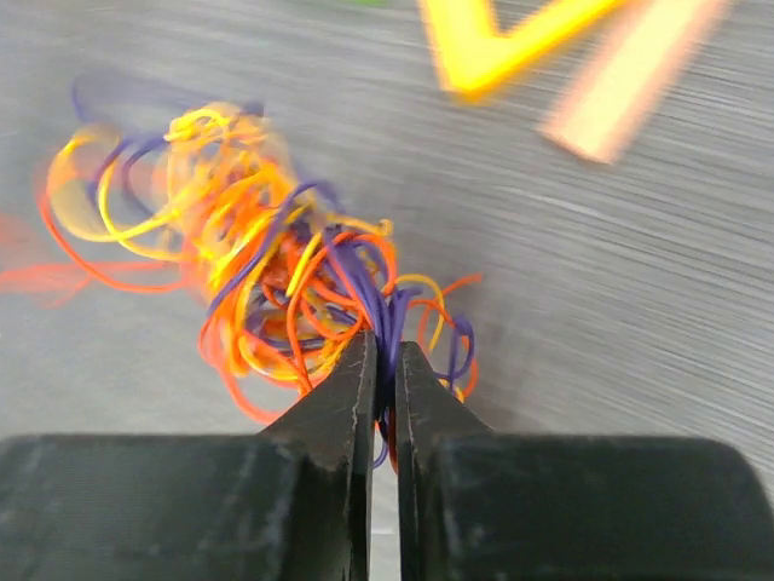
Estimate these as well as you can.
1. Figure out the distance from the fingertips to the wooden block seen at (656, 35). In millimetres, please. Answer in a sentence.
Measured from the fingertips, the wooden block seen at (656, 35) is 158 millimetres away.
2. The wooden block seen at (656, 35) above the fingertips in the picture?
Yes.
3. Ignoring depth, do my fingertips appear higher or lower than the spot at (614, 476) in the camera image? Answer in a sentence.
The fingertips are higher in the camera image.
